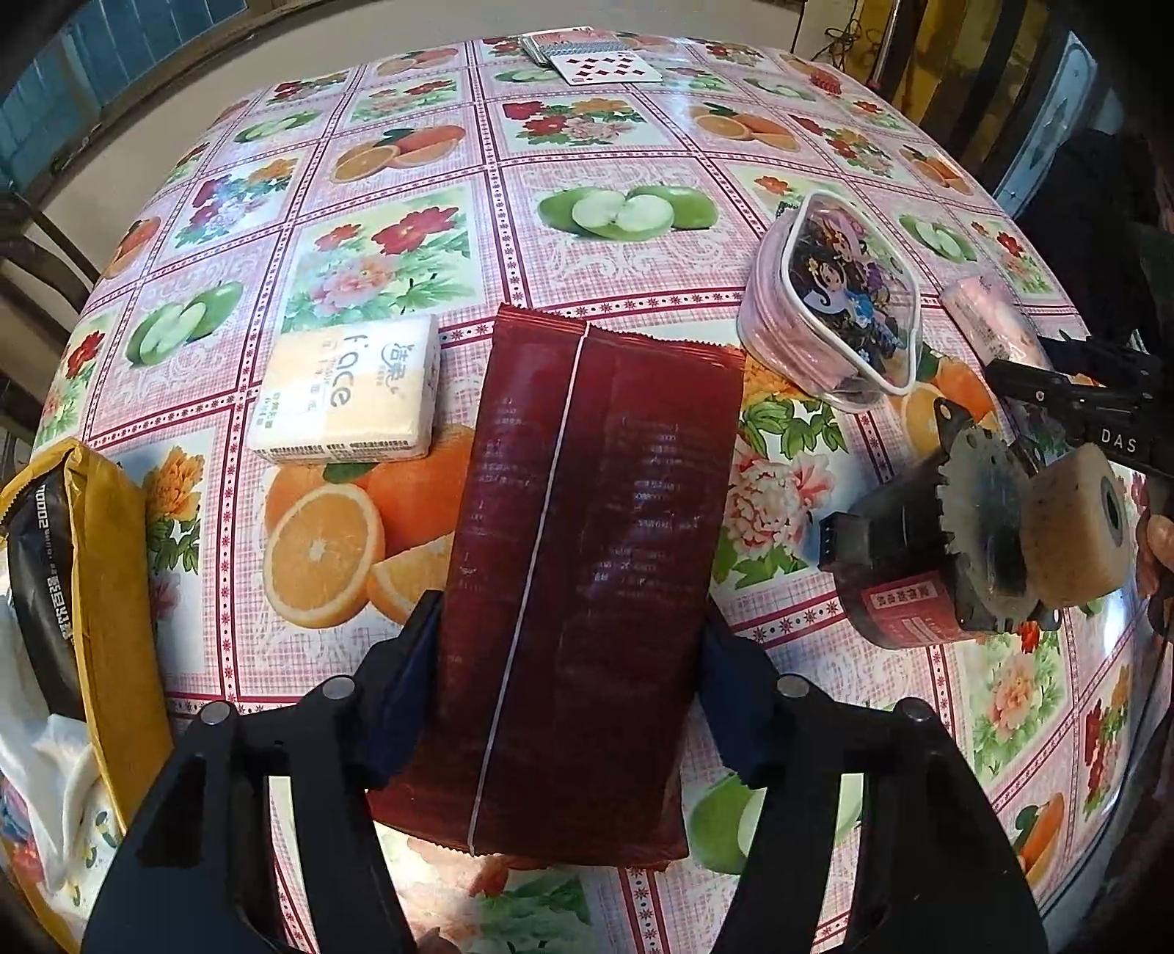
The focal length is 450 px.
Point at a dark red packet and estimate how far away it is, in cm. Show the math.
Pixel: (579, 579)
Endpoints: (449, 570), (703, 621)
Size in pixels = √((703 − 449)² + (621 − 570)²) = 259 px
Physical size ≈ 6.0 cm
Depth = focal length × physical size ÷ size in pixels = 450 × 6.0 ÷ 259 = 10.4 cm
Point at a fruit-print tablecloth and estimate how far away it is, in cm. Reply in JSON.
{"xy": [624, 147], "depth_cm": 21.4}
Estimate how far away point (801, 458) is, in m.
0.142
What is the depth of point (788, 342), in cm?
13.7
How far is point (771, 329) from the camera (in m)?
0.140
